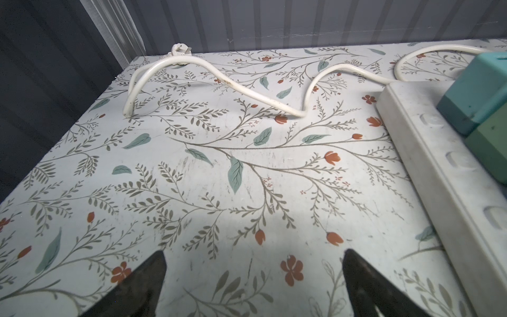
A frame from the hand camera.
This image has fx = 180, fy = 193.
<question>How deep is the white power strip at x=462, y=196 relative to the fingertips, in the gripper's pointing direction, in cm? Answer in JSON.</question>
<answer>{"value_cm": 3.3}</answer>
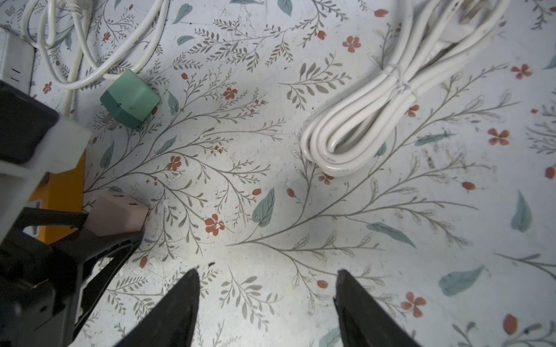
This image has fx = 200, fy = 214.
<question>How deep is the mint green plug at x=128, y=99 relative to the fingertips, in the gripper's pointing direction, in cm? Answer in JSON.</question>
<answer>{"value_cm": 14.8}</answer>
